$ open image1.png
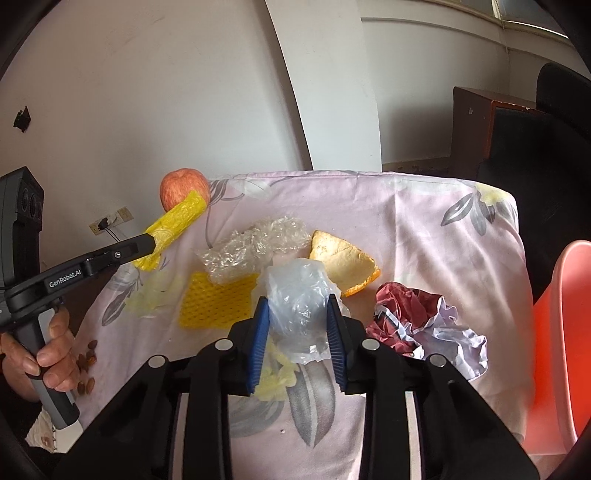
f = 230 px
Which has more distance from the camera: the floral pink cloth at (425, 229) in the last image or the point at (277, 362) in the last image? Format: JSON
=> {"result": "floral pink cloth at (425, 229) in the last image"}
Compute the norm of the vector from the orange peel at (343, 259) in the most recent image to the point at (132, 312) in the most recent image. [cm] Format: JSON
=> {"result_cm": 25.5}
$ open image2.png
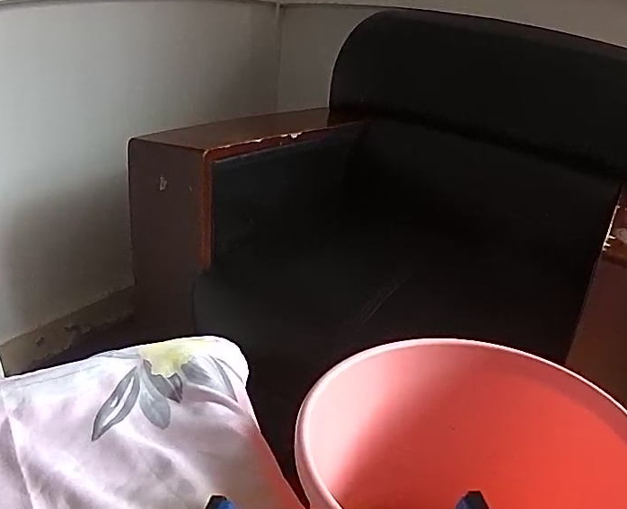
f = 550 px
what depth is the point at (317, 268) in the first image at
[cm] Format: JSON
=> {"result_cm": 12.1}
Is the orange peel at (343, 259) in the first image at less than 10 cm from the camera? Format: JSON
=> {"result": false}
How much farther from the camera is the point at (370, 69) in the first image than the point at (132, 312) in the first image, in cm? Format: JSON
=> {"result_cm": 50.8}
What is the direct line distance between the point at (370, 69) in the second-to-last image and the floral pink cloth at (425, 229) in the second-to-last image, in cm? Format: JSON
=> {"result_cm": 91.8}
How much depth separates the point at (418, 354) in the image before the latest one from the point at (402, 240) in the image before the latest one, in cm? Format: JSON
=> {"result_cm": 9.4}
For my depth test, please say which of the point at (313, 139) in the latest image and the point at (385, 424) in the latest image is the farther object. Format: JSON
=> {"result": "point at (313, 139) in the latest image"}
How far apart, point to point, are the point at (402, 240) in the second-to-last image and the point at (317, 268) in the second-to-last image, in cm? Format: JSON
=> {"result_cm": 12.1}
